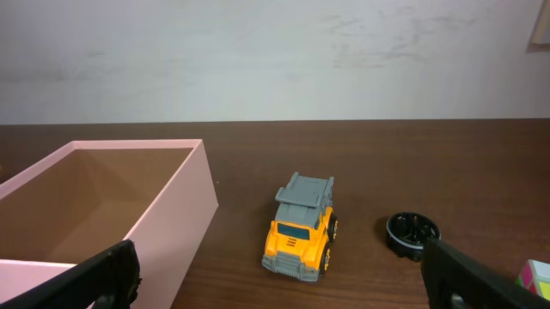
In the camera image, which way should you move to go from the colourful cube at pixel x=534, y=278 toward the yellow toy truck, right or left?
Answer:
left
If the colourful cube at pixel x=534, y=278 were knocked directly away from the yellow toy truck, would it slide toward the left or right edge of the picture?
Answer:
right
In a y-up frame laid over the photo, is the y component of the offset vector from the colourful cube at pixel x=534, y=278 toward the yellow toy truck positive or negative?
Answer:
positive
